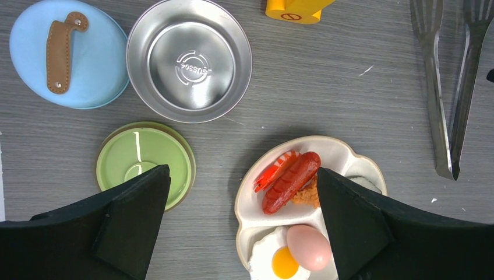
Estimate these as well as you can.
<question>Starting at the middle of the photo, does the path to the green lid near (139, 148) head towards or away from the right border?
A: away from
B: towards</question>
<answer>A</answer>
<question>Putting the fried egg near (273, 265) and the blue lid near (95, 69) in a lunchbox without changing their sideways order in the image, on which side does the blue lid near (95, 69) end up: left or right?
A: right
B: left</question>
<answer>B</answer>
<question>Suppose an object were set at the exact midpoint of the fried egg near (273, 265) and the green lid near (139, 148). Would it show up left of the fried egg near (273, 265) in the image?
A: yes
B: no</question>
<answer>A</answer>
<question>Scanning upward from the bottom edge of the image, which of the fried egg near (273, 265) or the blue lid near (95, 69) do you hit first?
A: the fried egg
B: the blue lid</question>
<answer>A</answer>
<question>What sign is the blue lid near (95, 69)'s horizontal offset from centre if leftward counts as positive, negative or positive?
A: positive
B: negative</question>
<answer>A</answer>
